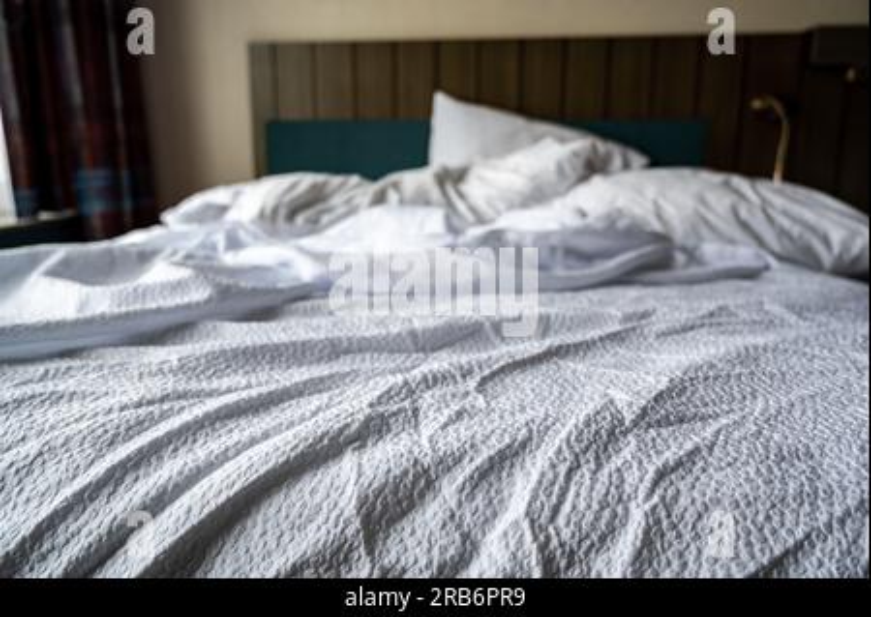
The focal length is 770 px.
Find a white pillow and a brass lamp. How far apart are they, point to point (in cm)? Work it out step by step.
White pillow: at (506, 136), depth ≈ 224.4 cm
Brass lamp: at (784, 130), depth ≈ 212.0 cm
Offset across the image ≈ 75.9 cm
Depth offset = 224.4 - 212.0 = 12.4 cm
Total distance = sqrt(offset across the image^2 + depth offset^2) = sqrt(75.9^2 + 12.4^2) = 76.9 cm
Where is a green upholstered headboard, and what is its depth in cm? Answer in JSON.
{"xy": [415, 140], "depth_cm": 231.2}
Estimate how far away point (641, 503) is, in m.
0.885
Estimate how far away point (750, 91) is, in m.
2.064
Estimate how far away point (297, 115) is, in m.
2.305
